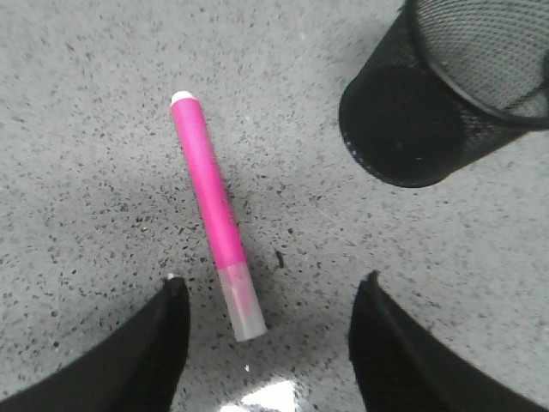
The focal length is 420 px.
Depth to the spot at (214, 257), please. 21.3 centimetres
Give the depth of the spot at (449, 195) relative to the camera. 25.6 centimetres
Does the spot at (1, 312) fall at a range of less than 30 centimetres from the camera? yes
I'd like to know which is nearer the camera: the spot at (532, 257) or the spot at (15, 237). the spot at (15, 237)
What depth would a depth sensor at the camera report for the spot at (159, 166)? 22.8 centimetres
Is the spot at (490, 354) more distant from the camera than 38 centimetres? no
